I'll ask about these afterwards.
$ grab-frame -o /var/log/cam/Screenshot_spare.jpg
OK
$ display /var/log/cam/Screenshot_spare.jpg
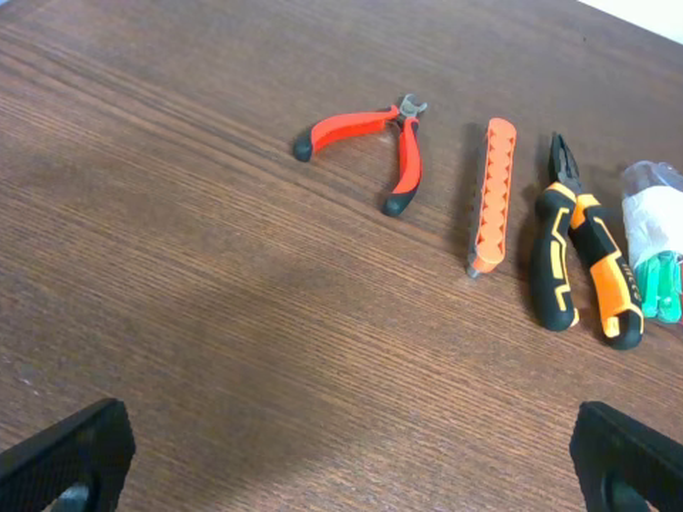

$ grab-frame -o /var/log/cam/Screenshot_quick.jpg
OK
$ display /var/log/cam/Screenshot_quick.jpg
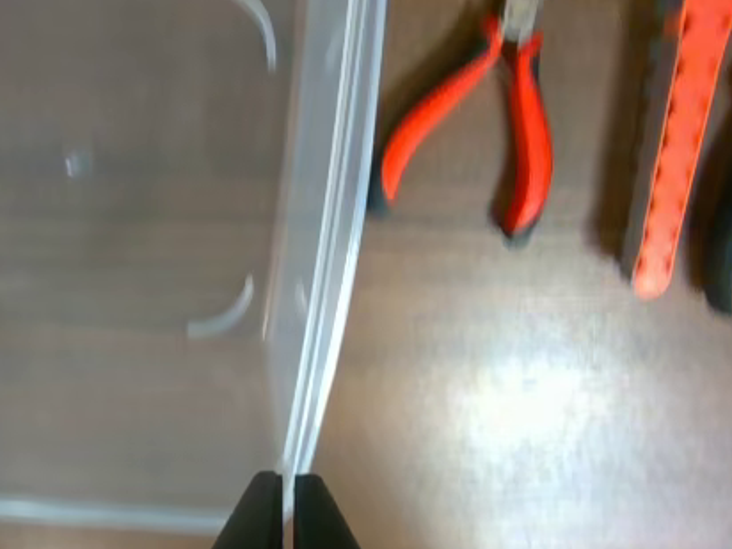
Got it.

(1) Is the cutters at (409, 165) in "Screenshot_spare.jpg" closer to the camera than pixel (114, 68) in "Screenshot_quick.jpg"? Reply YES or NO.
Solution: NO.
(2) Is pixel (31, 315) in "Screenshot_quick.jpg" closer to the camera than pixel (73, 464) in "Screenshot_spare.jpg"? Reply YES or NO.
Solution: NO.
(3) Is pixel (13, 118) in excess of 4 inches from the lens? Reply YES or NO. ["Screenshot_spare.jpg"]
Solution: YES.
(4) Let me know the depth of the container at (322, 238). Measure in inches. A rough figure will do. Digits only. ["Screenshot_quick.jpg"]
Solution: 10
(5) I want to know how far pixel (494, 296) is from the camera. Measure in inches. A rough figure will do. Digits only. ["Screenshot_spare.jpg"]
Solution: 10
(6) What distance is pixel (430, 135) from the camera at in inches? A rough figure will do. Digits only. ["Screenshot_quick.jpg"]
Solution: 10
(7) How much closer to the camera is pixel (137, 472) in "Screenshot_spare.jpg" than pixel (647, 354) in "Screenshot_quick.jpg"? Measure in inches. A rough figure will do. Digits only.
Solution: 5
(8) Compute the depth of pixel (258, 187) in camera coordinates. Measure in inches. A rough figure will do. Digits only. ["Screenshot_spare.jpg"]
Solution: 10
